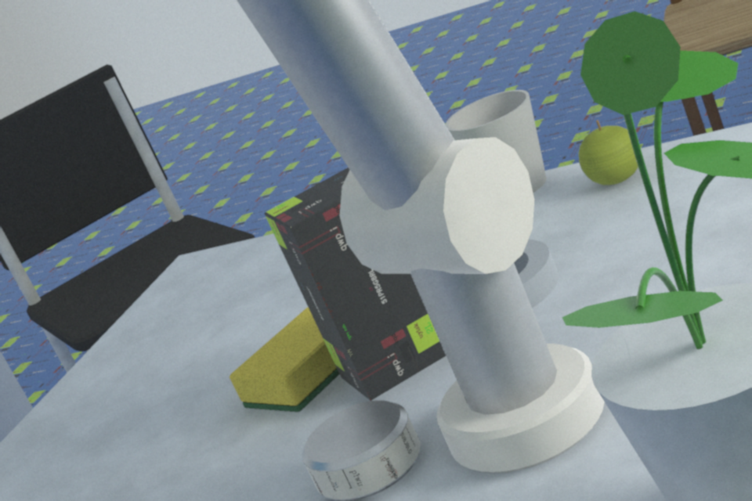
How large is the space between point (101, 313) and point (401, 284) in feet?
5.731

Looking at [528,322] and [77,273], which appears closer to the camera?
[528,322]

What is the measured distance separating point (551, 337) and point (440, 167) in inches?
10.79

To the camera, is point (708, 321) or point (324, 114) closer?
point (708, 321)

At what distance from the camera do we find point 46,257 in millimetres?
5031

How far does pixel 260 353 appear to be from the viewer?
3.900 feet

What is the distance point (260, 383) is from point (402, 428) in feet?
0.689

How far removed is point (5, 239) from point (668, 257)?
240.3 centimetres

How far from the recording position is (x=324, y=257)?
1.060 metres

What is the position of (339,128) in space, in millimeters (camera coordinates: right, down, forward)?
(-23, -77, 843)

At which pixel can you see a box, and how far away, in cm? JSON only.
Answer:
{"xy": [353, 296], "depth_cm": 107.7}

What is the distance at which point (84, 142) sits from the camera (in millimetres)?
2991

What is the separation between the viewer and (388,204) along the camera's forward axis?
34.41 inches

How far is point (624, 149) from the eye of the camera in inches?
50.20

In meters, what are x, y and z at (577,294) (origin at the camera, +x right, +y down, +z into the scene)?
(0.170, 0.037, 1.127)

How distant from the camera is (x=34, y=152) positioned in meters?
2.939

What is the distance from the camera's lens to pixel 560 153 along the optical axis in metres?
3.873

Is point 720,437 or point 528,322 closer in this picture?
point 720,437
